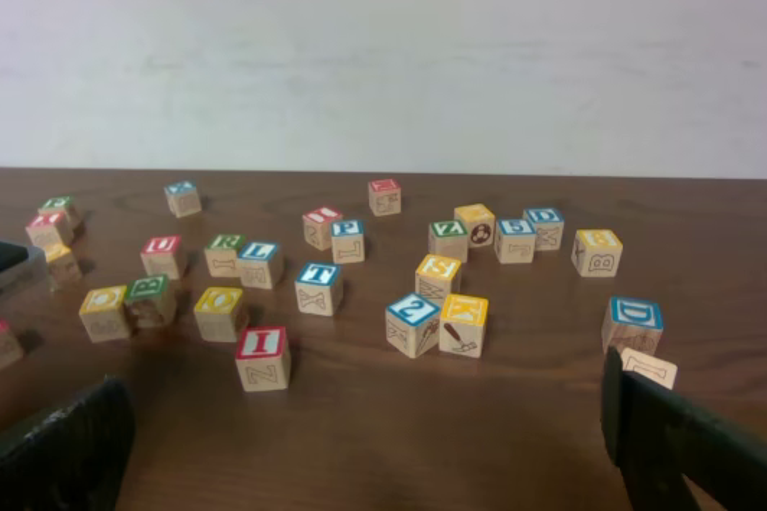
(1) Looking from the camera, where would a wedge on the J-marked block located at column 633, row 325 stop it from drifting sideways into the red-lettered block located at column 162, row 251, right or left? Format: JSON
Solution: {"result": "left"}
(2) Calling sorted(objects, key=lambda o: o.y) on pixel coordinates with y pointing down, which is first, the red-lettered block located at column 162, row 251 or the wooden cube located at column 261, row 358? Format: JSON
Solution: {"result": "the red-lettered block"}
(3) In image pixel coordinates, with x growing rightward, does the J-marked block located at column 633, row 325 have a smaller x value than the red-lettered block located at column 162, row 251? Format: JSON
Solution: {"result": "no"}
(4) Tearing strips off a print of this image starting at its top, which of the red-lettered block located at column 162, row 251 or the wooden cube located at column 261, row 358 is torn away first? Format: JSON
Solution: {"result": "the red-lettered block"}
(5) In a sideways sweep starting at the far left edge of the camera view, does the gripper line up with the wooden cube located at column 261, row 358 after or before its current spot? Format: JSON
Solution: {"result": "before"}
